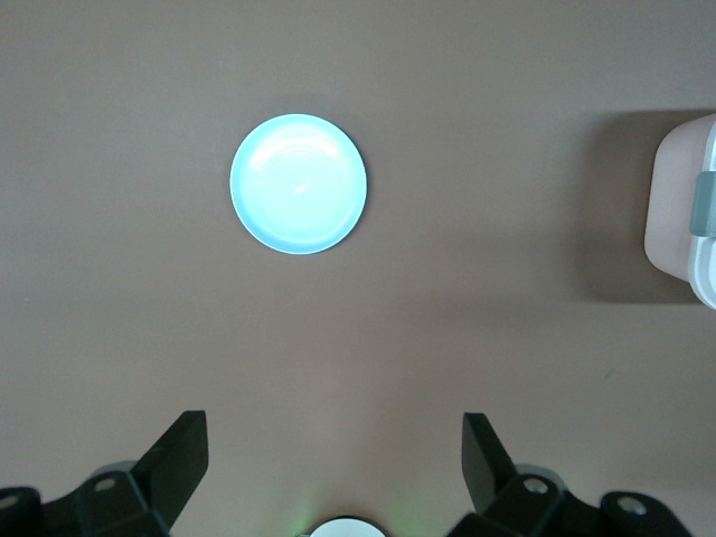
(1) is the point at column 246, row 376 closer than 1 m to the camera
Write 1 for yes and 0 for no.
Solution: 1
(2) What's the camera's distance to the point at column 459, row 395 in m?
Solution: 0.651 m
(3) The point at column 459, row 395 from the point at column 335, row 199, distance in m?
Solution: 0.343 m
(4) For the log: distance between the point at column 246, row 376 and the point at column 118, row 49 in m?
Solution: 0.490 m
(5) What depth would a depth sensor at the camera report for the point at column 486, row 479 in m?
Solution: 0.121 m
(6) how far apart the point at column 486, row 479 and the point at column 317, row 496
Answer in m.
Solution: 0.665 m
